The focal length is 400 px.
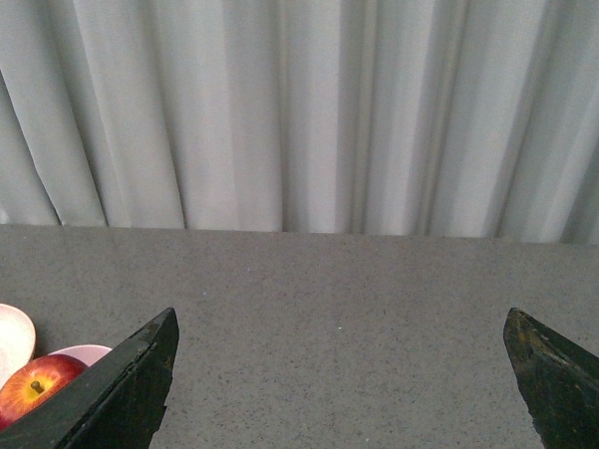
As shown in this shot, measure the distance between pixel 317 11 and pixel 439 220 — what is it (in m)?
0.406

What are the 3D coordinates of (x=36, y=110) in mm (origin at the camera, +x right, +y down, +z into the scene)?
(-384, -168, 578)

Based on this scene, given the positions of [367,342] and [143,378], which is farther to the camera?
[367,342]

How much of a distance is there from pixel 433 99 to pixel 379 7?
15.1 cm

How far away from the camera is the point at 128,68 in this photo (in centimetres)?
55.2

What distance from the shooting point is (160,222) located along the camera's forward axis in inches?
27.52

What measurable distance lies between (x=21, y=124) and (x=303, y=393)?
0.560 meters

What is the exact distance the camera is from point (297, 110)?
1.994ft

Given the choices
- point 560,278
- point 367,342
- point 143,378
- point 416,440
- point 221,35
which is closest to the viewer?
point 143,378

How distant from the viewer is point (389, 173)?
657 mm

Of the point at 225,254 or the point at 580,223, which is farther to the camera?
the point at 580,223

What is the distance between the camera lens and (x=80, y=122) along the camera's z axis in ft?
2.049

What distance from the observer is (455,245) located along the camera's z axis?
65.3cm

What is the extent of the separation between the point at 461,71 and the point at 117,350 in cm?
63.6

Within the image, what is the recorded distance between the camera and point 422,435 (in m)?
0.371

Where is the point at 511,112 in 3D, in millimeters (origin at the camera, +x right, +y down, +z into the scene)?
(312, -164, 579)

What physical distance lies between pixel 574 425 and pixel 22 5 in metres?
0.687

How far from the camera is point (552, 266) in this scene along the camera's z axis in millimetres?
603

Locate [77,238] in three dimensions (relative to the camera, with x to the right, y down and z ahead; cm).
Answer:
(-38.2, 2.4, 68.0)

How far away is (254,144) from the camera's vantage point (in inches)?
24.14

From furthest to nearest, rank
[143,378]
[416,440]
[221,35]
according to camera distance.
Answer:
[221,35], [416,440], [143,378]

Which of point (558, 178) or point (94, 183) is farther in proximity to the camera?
point (94, 183)

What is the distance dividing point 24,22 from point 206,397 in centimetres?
53.5
